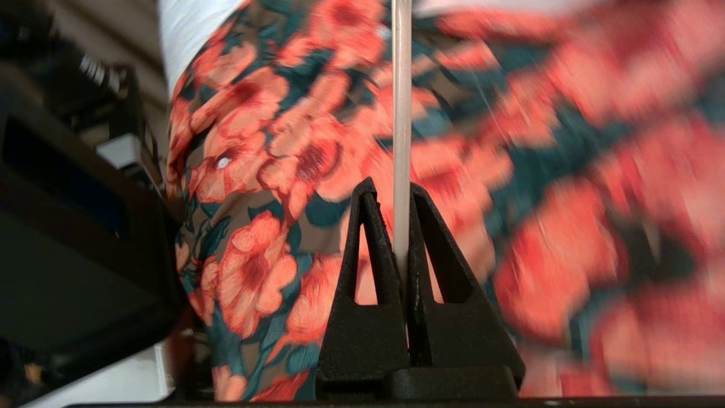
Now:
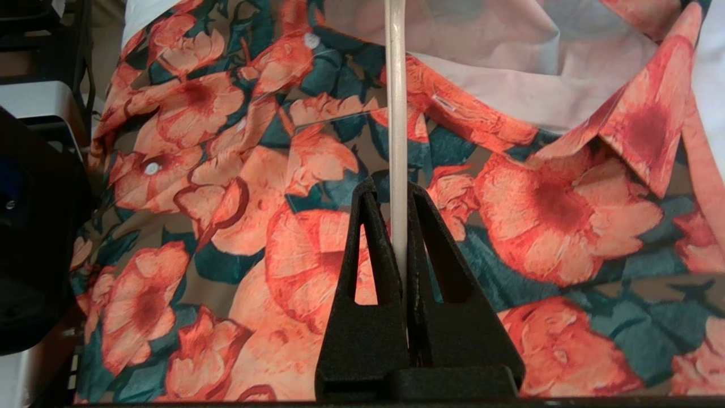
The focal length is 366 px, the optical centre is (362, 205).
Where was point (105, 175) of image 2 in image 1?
[185, 192]
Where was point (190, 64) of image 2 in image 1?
[230, 77]
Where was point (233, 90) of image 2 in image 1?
[276, 79]
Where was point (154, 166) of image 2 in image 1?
[224, 161]
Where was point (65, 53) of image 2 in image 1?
[126, 117]
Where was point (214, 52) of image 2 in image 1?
[249, 60]
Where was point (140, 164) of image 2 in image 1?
[212, 164]
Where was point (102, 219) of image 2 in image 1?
[192, 220]
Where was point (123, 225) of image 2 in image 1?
[214, 216]
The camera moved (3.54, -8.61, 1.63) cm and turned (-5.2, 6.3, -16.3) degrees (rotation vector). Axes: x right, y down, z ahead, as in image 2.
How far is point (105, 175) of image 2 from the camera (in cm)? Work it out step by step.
In image 1: (185, 192)
Lens distortion: small
Without the rotation = (185, 192) rotated by (5.2, -6.3, 16.3) degrees = (147, 98)
Disparity in y = 98 - 175 = -77 px
Pixels from centre = 98 - 205 = -107 px
Depth = (focal length * move down - pixels from centre * move ahead) / disparity = (366 * (-8.61) - (-107) * 1.63) / (-77) = (-3151.26 - (-174.41)) / (-77) = -2976.85 / (-77) = 38.7 cm
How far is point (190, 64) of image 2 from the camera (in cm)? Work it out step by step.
In image 1: (230, 77)
Lens distortion: small
Without the rotation = (230, 77) rotated by (5.2, -6.3, 16.3) degrees = (227, -9)
Disparity in y = -9 - 64 = -73 px
Pixels from centre = -9 - 205 = -214 px
Depth = (focal length * move down - pixels from centre * move ahead) / disparity = (366 * (-8.61) - (-214) * 1.63) / (-73) = (-3151.26 - (-348.82)) / (-73) = -2802.44 / (-73) = 38.4 cm
